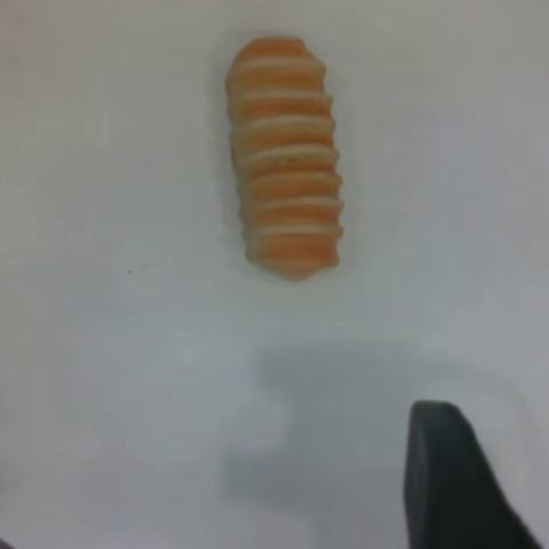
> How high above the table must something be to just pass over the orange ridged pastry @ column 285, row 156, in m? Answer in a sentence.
It reaches 0.043 m.
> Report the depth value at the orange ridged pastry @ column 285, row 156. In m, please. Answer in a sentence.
I'd say 0.396 m.
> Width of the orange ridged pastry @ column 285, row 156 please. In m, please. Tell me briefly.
0.060 m or so.
